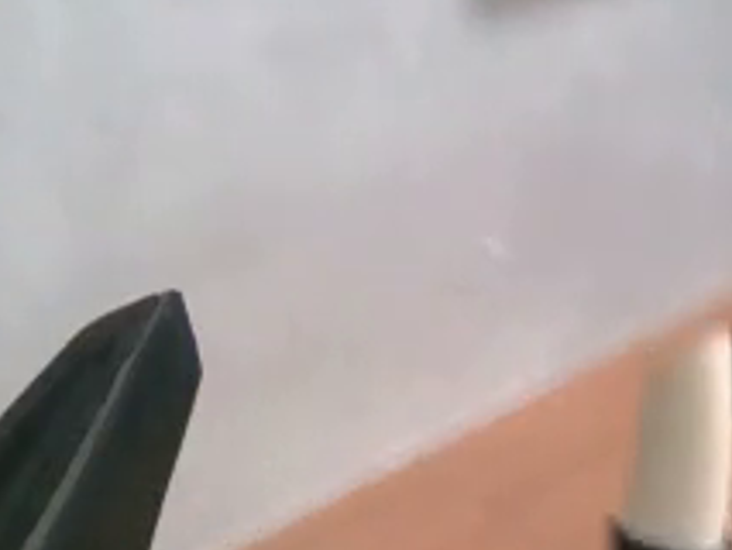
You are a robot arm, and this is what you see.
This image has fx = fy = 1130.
distance camera the point at (585, 259)
Options: 36.1 in | 11.8 in | 20.6 in | 63.3 in

36.1 in

Which of the point at (256, 132) and the point at (424, 455) is at the greater distance from the camera?
Options: the point at (256, 132) | the point at (424, 455)

the point at (424, 455)

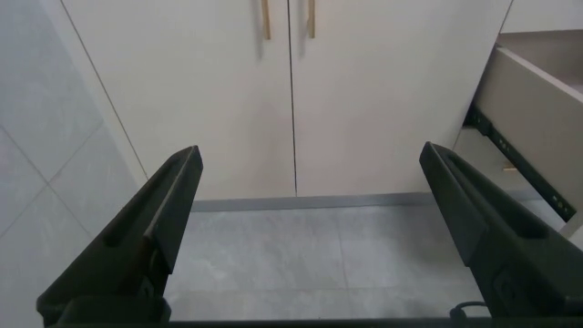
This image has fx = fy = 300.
distance camera the cabinet doors at (364, 92)
Options: 26.4 in | 40.9 in | 11.0 in | 17.1 in

26.4 in

Which of the point at (419, 46) and the point at (313, 286) is at the greater distance from the camera?
Options: the point at (419, 46) | the point at (313, 286)

the point at (313, 286)

